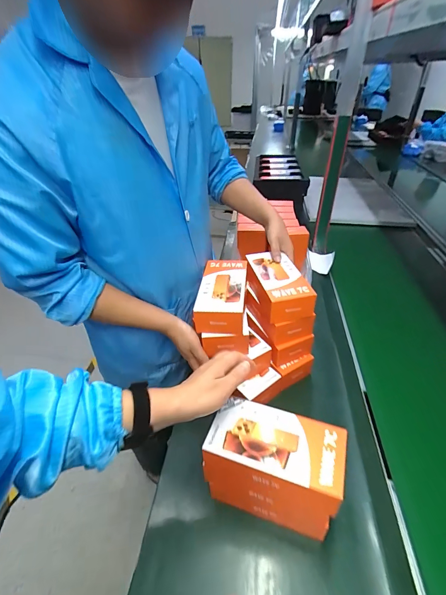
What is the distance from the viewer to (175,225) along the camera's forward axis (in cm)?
57.8

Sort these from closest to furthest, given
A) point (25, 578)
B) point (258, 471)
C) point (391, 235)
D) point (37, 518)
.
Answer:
point (258, 471) < point (25, 578) < point (37, 518) < point (391, 235)

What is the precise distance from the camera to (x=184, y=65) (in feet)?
2.047

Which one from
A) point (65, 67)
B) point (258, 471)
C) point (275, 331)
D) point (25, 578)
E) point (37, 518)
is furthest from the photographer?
point (37, 518)

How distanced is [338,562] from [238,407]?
0.877ft

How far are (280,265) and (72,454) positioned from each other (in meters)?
0.515

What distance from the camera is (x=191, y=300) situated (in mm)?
680

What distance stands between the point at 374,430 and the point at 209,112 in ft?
2.492

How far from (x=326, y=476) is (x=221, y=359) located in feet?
0.631

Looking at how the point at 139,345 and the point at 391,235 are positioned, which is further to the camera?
the point at 391,235

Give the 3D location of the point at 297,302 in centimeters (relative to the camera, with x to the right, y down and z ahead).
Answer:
(14.2, 0.9, 59.0)

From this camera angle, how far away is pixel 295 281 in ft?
2.035

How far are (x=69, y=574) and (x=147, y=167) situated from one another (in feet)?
4.222

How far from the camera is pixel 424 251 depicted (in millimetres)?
1377

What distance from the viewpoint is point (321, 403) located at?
0.707 m

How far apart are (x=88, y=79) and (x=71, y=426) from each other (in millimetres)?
473

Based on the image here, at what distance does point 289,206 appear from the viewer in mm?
1096

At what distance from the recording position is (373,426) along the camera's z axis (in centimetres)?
64.4

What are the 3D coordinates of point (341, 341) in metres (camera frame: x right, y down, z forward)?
(0.306, 0.114, 0.798)

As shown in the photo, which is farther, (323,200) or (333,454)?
(323,200)

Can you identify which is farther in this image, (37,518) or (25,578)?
(37,518)

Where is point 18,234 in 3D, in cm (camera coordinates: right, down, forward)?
(-29.8, -9.2, 45.2)

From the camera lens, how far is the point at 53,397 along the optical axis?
318mm
